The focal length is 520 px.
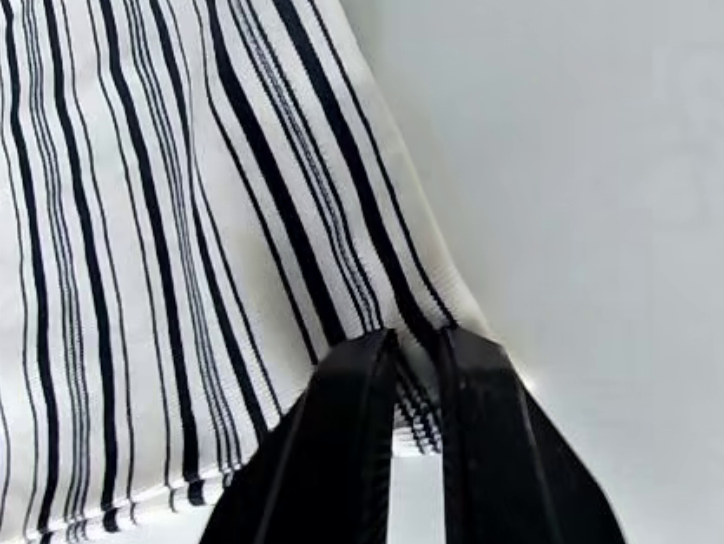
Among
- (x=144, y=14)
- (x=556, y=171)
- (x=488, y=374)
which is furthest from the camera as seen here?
(x=144, y=14)

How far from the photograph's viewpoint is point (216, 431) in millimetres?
113

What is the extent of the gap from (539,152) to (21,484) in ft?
0.442

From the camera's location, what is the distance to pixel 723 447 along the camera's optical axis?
0.082 meters

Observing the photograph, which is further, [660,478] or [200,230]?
[200,230]

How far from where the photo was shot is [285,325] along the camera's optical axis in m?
0.111

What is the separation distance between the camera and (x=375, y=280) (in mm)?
104

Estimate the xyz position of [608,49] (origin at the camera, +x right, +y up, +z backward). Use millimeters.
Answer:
(52, 47, -110)

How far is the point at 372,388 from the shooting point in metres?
0.073

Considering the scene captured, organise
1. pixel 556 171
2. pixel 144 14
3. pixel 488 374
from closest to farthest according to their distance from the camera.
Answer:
pixel 488 374
pixel 556 171
pixel 144 14

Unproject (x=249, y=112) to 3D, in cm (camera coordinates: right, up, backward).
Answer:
(-2.5, 3.5, -12.7)

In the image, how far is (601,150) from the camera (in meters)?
0.104

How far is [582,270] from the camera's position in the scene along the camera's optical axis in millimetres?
99

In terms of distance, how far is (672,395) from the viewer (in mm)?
87

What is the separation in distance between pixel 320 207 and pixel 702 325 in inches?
3.09

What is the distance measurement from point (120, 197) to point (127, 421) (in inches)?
2.04

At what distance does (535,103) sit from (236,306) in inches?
3.02

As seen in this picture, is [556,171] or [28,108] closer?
[556,171]

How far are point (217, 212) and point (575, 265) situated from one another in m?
0.078

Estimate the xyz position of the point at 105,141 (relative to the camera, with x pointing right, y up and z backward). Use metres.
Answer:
(-0.061, 0.031, -0.140)

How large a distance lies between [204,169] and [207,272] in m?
0.024

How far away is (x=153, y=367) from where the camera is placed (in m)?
0.121

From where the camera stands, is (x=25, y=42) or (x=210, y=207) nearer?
(x=210, y=207)
